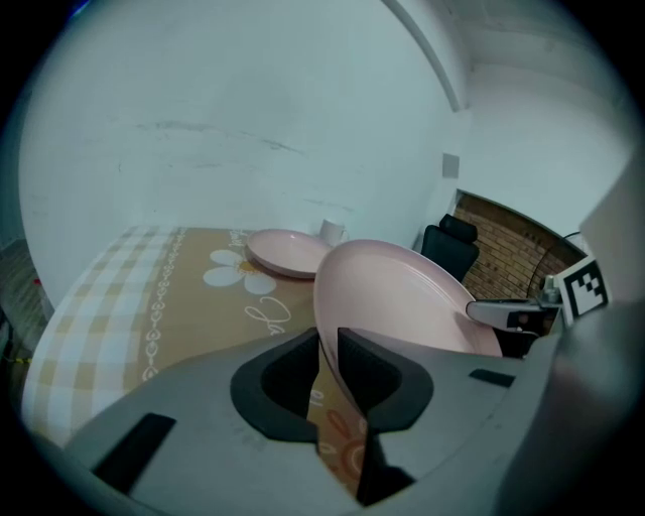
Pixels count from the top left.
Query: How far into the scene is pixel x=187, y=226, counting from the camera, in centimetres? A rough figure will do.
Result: 35 centimetres
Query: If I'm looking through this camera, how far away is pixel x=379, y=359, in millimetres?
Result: 64 millimetres
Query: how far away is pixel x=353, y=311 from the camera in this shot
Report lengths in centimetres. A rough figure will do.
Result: 14 centimetres
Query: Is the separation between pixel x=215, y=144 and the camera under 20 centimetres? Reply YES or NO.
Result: NO
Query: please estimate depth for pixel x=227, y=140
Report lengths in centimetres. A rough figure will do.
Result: 31 centimetres
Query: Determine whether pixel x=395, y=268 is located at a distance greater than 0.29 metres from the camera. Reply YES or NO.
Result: NO
